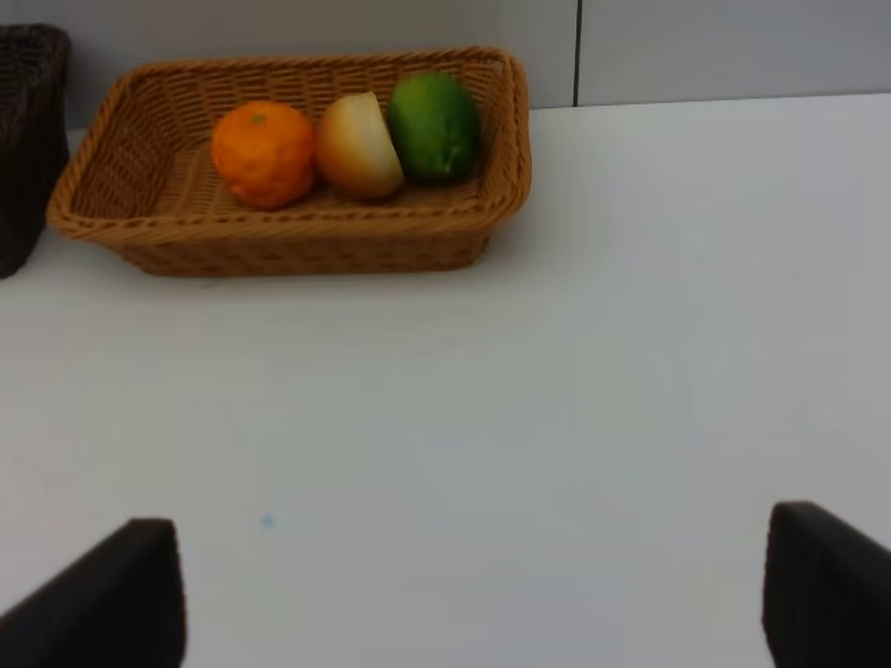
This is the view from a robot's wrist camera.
(1) What is the remaining forward travel for the fingers to reach the green fruit at pixel (432,112)? (in cm) Just the number.
Solution: 44.0
(2) Which horizontal and vertical shift centers the end effector on the green fruit at pixel (432,112)? (in cm)
Solution: left by 1.0, up by 0.5
